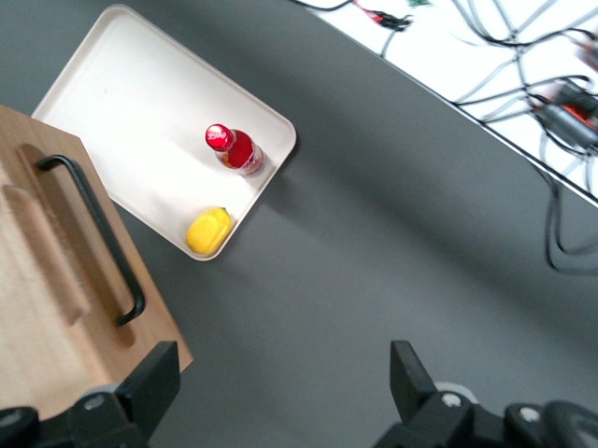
| pixel 560,404 observed depth (cm) | 9.1 |
| pixel 375,231 depth estimate (cm) | 57.8 |
| distance from camera to pixel 474,144 (cm) | 57.4 |
| pixel 170,231 distance to camera (cm) | 59.1 |
| 3D distance between pixel 192,371 and pixel 170,231 (cm) | 23.2 |
| depth at pixel 192,371 (cm) | 58.8 |
| distance camera to pixel 220,232 (cm) | 55.7 |
| distance from camera to pixel 533,218 (cm) | 57.1 |
